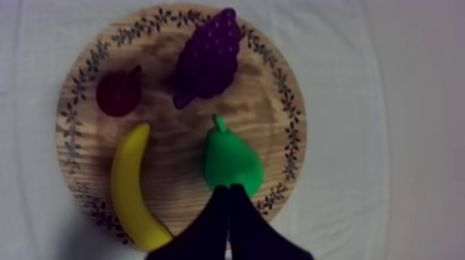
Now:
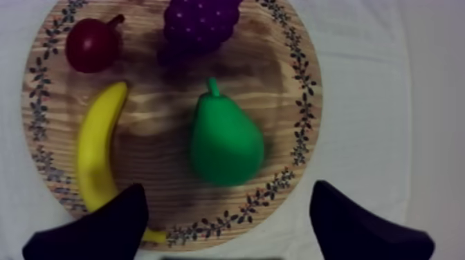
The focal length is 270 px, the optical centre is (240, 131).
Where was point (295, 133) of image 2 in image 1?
[285, 154]
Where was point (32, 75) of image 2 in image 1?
[64, 118]
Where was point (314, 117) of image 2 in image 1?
[300, 140]
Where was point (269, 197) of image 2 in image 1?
[268, 207]
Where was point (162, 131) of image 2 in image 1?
[179, 161]
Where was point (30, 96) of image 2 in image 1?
[64, 136]
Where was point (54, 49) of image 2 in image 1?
[82, 95]
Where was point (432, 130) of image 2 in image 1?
[405, 140]
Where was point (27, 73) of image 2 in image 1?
[59, 116]
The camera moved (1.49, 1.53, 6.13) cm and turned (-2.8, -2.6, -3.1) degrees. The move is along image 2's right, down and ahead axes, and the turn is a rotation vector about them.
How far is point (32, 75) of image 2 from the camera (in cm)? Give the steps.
Match in image 1: (64, 118)
Lens distortion: too large to triangulate
Depth by eye ≈ 18.5 cm
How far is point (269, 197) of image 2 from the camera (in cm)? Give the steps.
Match in image 1: (268, 207)
Lens distortion: small
Without the rotation = (268, 207) rotated by (2.8, 2.6, 3.1) degrees = (276, 195)
Parallax in x = 276 - 269 = 7 px, too small to triangulate
Depth by eye ≈ 26.5 cm
